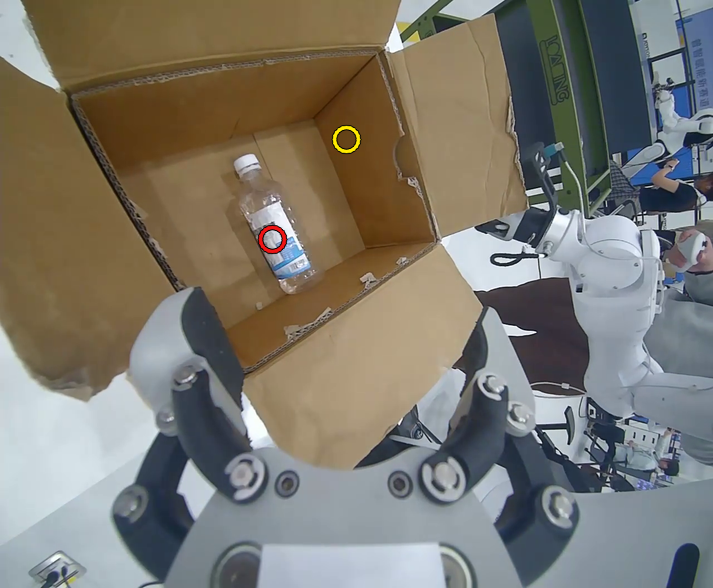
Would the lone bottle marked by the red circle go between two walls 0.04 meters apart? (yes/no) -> No.
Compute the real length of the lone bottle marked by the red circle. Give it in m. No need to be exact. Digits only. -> 0.18
